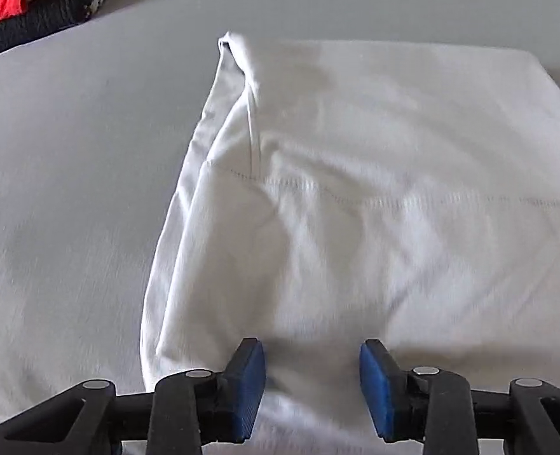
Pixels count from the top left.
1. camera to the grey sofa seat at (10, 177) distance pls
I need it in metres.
It's roughly 0.268 m from the lens.
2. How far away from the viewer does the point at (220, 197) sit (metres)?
I'd say 0.209 m.
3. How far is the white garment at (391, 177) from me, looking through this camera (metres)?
About 0.213 m from the camera.
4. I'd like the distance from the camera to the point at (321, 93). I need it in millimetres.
256 mm from the camera.
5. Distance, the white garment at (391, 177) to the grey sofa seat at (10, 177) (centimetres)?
Estimated: 23.3 cm.
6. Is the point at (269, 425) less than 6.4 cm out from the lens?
no
